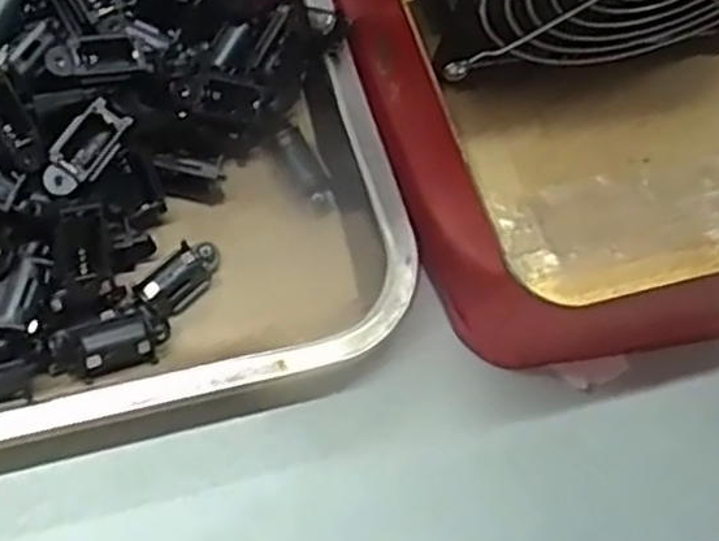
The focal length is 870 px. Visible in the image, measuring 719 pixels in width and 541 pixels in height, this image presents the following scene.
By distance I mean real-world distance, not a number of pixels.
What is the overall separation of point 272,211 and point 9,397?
0.388 feet

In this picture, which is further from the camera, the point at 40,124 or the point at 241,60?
the point at 241,60

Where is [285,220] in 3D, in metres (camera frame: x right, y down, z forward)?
(-0.029, -0.020, 0.337)

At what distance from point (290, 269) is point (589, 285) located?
11.1 cm

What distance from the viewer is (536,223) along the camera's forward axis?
0.924ft

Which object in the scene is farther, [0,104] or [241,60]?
[241,60]

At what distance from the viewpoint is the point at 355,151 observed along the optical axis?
0.34 metres

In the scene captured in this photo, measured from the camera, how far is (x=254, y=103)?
0.33 m

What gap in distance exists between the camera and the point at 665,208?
0.29m

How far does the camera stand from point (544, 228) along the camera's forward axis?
28.1 centimetres

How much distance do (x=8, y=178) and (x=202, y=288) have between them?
0.08 m

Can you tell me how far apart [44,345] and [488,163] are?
0.531 feet

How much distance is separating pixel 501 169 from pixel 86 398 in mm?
155

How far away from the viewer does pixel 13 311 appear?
27.7cm

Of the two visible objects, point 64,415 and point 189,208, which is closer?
point 64,415

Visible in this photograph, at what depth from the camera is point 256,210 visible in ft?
1.11

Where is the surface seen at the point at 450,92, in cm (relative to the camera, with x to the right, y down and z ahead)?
(3.0, -6.0, 29.2)

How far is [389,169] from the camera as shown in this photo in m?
0.33

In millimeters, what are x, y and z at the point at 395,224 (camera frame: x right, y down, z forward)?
(13, -18, 322)

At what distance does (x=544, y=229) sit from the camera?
281 millimetres
